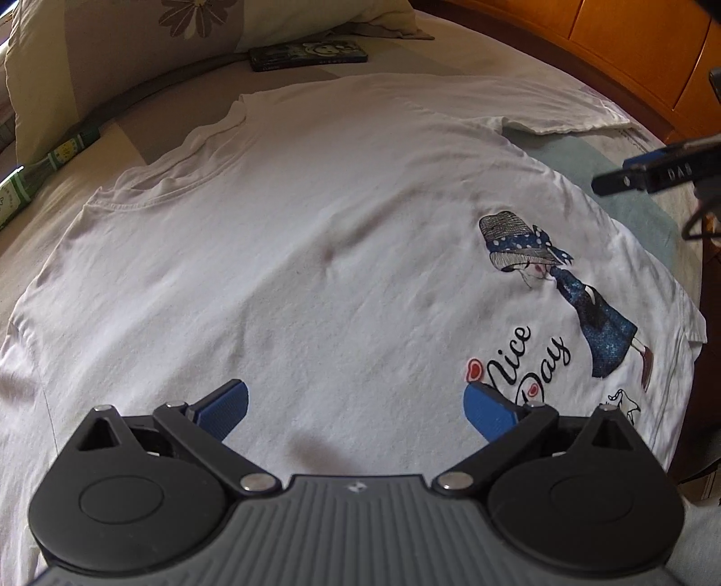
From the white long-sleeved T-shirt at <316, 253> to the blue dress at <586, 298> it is 20 cm.
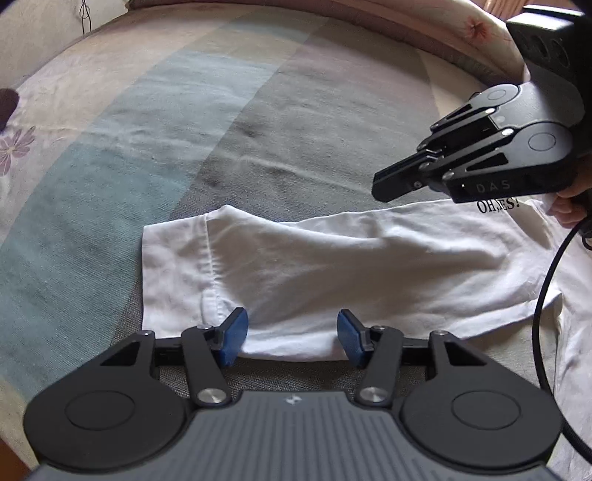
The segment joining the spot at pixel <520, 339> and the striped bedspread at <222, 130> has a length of 35 cm.
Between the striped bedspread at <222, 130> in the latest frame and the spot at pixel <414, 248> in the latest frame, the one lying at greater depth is the striped bedspread at <222, 130> in the latest frame.
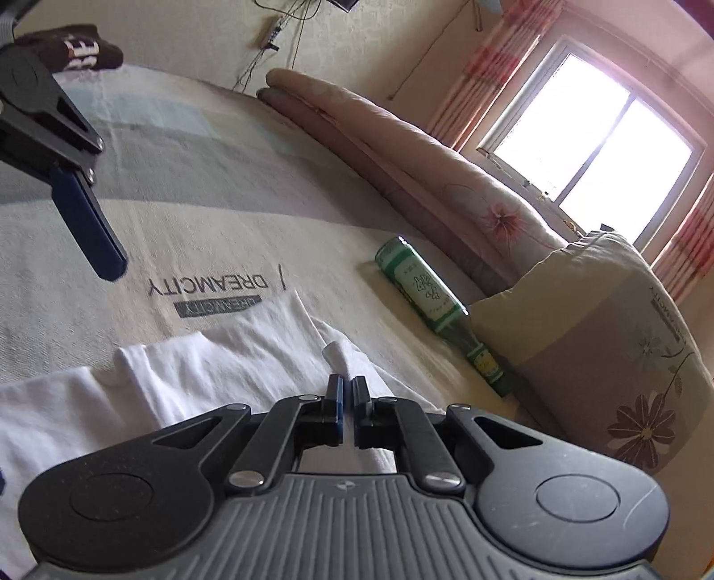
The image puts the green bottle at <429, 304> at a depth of 39 cm.
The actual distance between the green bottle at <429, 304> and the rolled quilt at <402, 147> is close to 49 cm.
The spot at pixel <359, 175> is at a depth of 81 cm.
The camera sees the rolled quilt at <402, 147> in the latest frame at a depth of 71 cm.
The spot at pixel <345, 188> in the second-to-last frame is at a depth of 23 cm.
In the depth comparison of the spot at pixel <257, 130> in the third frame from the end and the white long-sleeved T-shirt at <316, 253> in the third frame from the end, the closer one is the white long-sleeved T-shirt at <316, 253> in the third frame from the end.
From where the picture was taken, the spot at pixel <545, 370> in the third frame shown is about 36 cm away.
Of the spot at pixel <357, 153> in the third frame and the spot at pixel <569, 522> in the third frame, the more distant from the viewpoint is the spot at pixel <357, 153> in the third frame.
